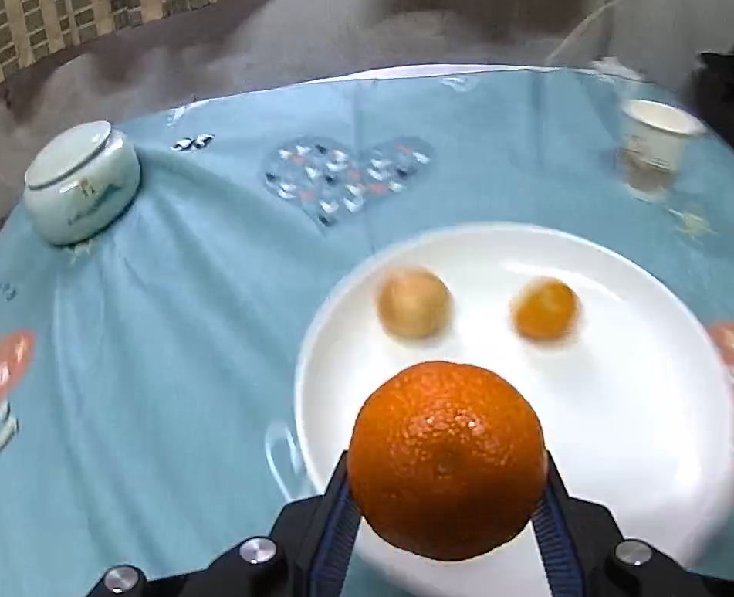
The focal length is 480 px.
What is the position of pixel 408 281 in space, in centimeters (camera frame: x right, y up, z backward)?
(2.5, 1.1, -29.2)

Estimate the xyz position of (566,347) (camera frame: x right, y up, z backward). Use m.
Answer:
(0.128, -0.031, -0.287)

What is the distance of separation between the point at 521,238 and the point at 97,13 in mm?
925

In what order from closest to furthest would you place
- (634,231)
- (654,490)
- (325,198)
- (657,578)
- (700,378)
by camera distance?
(657,578), (654,490), (700,378), (634,231), (325,198)

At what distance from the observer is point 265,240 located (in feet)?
1.269

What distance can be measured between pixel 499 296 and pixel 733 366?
0.184 meters

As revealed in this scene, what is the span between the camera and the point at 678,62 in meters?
0.983

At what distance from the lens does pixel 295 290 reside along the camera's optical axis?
348mm

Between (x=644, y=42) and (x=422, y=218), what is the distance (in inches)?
41.48

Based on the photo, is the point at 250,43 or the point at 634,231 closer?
the point at 634,231

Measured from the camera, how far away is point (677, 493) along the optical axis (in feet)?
0.676

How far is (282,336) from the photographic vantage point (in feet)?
1.046

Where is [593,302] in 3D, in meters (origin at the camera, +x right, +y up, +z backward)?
(0.156, -0.001, -0.304)

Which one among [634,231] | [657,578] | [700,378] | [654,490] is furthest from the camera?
[634,231]

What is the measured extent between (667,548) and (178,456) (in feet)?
0.926

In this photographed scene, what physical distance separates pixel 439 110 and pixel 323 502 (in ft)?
1.589

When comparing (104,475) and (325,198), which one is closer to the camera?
(104,475)

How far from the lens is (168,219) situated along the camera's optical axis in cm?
42.4

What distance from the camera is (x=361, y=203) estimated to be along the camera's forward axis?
1.357 feet

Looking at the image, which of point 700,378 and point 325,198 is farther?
point 325,198

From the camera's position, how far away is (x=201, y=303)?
349 millimetres

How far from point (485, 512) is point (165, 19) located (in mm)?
1117

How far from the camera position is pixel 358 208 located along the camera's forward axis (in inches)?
16.09
